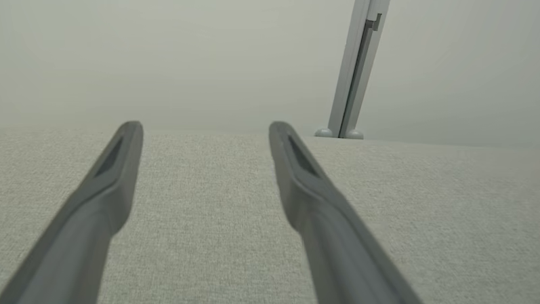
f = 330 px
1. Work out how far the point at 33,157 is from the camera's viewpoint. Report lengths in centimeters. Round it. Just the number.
36
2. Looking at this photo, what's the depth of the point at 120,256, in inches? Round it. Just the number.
10
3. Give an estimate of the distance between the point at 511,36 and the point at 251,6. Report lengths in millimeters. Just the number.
537
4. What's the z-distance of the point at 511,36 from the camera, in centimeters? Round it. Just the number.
73
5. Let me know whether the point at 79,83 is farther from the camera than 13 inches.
yes
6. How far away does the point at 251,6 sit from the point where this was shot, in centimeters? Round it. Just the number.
64
